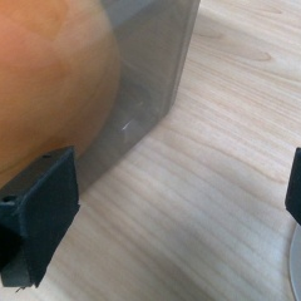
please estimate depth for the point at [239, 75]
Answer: Looks like 20 cm.
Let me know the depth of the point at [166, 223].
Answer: That's 14 cm.
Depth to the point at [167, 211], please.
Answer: Close to 14 cm.
